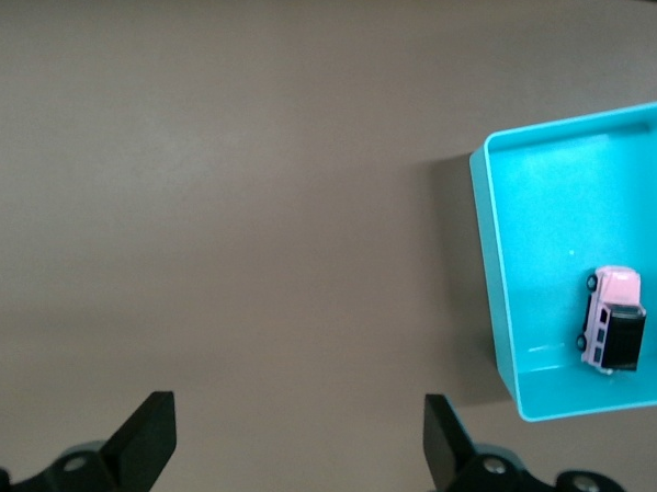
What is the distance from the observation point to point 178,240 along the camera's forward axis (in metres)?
0.57

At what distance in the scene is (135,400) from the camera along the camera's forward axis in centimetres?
60.0

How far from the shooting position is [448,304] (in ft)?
1.82

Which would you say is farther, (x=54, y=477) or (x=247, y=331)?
(x=247, y=331)

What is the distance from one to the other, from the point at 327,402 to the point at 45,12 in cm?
63.4

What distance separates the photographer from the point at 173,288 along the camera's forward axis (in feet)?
1.90

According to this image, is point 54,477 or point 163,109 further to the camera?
point 163,109

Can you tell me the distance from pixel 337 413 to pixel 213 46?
513 mm

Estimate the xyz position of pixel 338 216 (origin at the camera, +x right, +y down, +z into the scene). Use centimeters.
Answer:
(1.3, -3.8, 55.3)

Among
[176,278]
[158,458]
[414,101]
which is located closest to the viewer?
[158,458]

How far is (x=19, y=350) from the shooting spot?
1.978 feet

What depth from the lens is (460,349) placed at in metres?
0.56

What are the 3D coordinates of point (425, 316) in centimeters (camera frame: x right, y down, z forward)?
(12.8, 9.3, 56.0)

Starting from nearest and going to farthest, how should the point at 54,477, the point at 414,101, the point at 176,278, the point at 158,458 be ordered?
the point at 54,477 → the point at 158,458 → the point at 414,101 → the point at 176,278

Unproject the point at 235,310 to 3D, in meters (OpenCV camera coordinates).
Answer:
(-0.126, 0.088, 0.576)

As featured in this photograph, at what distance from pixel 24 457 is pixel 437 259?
66.3 centimetres

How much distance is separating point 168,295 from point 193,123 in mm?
233

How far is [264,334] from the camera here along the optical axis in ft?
1.89

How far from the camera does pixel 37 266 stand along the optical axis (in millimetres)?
587

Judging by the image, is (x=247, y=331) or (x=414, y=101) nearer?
(x=414, y=101)

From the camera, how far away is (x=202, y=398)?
59.3 cm

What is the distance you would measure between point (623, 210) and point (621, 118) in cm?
13.3

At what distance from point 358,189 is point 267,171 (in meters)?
0.12
